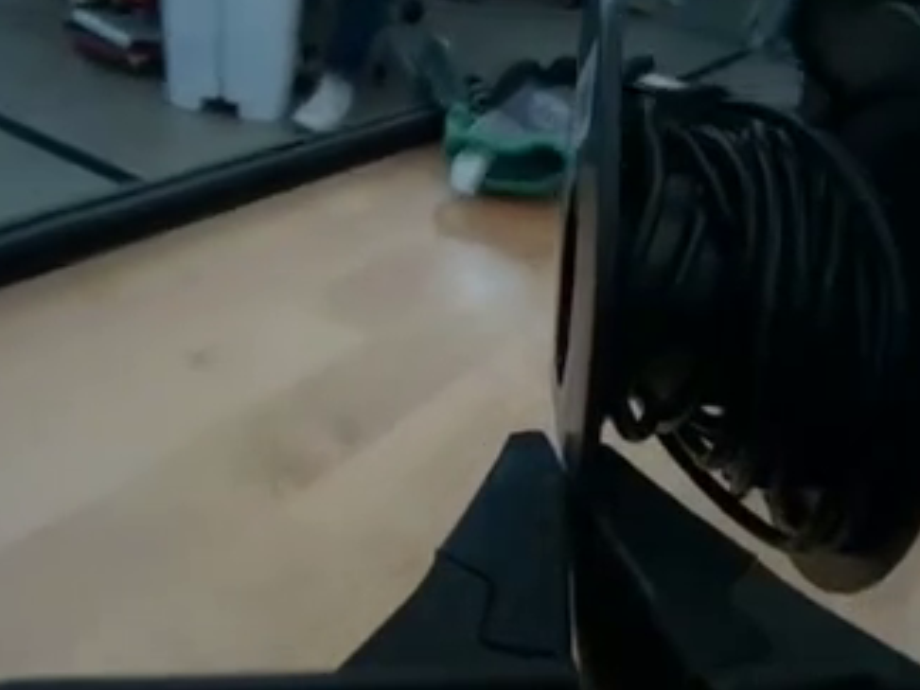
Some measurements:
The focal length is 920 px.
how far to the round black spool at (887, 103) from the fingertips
2.5in.
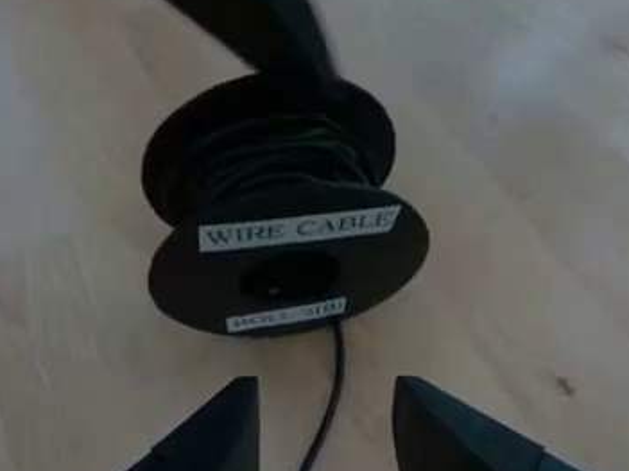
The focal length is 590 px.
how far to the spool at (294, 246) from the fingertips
1.5in.
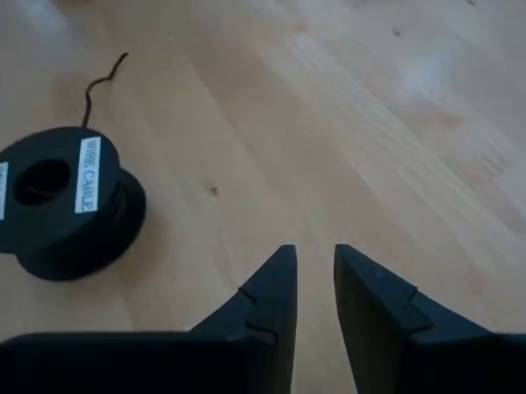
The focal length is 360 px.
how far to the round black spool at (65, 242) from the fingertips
4.1in.
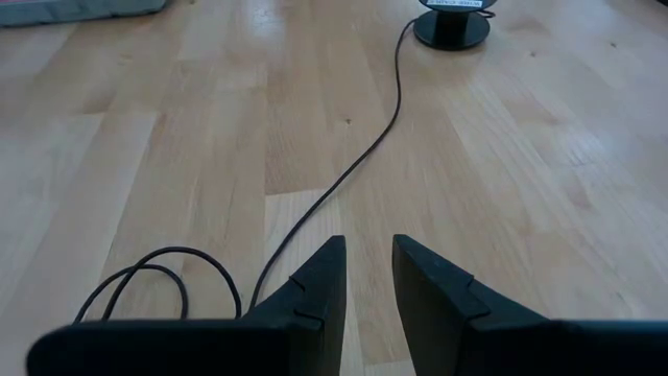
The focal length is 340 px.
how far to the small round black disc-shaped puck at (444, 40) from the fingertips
10.3in.
